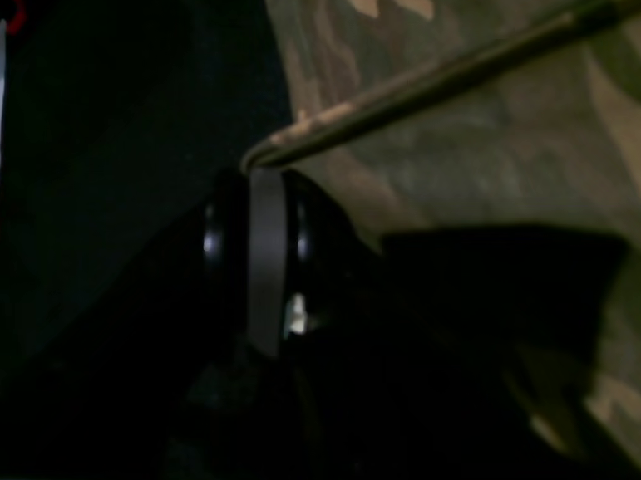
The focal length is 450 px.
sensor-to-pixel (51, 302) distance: 25 centimetres
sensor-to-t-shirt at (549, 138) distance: 12 centimetres
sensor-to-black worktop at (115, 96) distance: 27 centimetres
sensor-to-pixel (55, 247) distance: 26 centimetres
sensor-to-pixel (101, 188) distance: 25 centimetres
